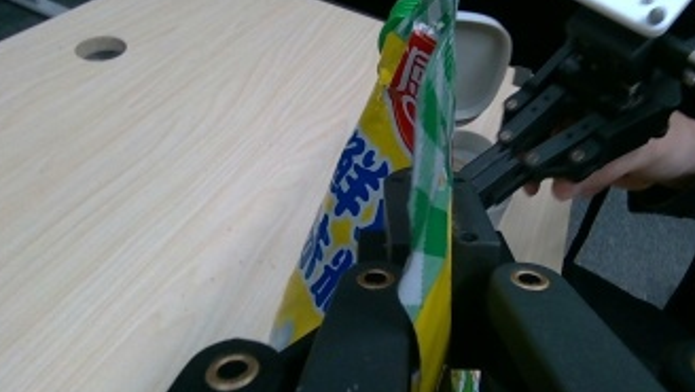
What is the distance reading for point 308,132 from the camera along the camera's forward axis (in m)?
0.46

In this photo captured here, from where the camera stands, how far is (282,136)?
0.45m

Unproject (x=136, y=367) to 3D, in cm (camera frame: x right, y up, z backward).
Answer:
(-13.0, -10.6, -29.9)

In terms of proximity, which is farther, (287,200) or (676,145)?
(287,200)

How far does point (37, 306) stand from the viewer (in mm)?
320

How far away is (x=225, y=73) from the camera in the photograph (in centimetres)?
50.7

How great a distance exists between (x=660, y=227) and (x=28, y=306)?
4.903ft

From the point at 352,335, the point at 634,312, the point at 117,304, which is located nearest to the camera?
the point at 352,335

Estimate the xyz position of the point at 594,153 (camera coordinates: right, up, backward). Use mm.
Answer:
(126, 22, -225)

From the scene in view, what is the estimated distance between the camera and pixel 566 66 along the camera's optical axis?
24.4 centimetres

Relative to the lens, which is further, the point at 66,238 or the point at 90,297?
the point at 66,238

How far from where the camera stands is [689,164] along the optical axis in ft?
0.90

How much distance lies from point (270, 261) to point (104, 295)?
112mm

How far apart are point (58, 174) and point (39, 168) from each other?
18mm

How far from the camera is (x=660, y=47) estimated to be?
0.20 meters

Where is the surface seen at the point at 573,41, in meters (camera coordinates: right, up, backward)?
(0.117, 0.080, -0.226)

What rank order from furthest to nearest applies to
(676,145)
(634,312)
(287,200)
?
(634,312) > (287,200) > (676,145)

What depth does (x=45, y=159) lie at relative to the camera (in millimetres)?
403

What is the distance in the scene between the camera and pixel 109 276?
33.8cm

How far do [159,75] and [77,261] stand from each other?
0.23m

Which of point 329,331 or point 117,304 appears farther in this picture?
point 117,304

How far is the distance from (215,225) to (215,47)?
256mm

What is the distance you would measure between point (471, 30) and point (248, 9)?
40.5 centimetres
